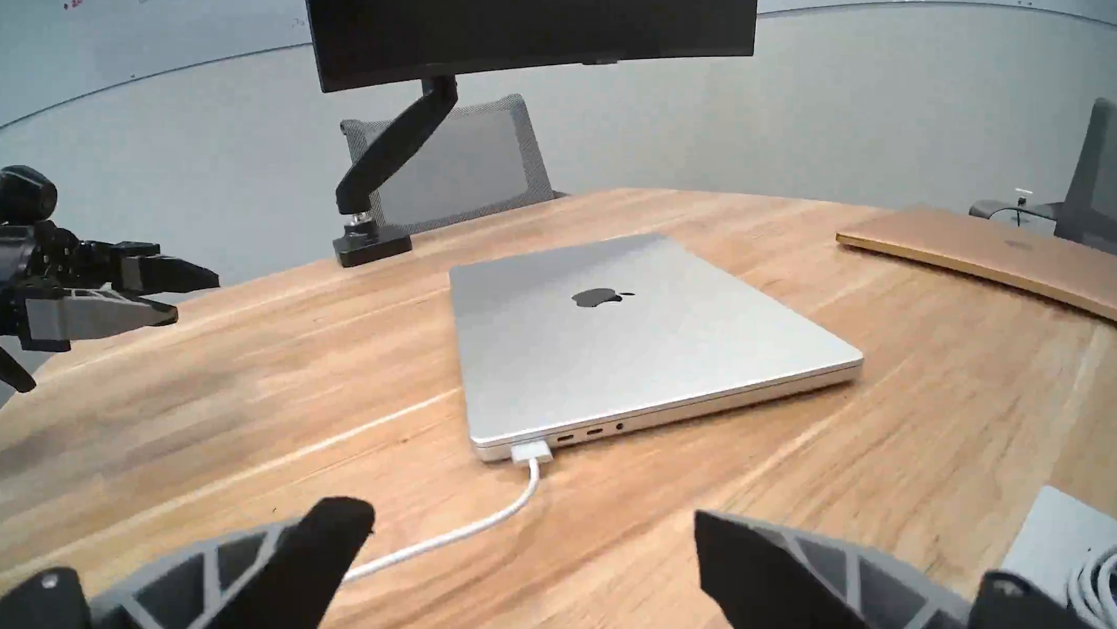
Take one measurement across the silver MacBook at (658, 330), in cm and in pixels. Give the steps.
Physical size ≈ 21.6 cm
Edge pixels: (461, 366), (786, 307)
Apparent size = √((786 − 461)² + (366 − 307)²) = 330 px
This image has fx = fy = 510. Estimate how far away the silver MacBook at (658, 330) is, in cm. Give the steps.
Distance = focal length × physical size / apparent size = 510 × 21.6 / 330 = 33.4 cm
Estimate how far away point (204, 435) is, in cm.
31.6
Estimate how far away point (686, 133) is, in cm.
253.3
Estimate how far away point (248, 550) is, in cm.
8.2
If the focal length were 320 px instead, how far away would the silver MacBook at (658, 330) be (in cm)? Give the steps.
Distance = focal length × physical size / apparent size = 320 × 21.6 / 330 = 20.9 cm
